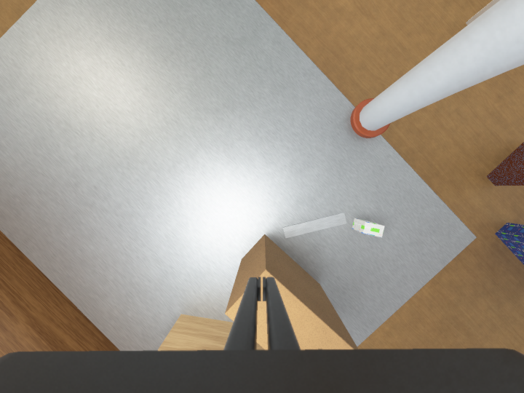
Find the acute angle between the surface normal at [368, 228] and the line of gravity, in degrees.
1
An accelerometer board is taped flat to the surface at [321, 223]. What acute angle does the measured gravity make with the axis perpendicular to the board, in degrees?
0
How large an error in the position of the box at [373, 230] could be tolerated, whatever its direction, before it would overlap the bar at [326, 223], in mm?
17
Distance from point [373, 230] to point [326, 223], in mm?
106
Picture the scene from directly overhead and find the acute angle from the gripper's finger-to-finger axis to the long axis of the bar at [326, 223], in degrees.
14
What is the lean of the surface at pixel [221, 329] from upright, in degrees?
0
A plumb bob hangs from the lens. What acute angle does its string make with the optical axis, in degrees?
2
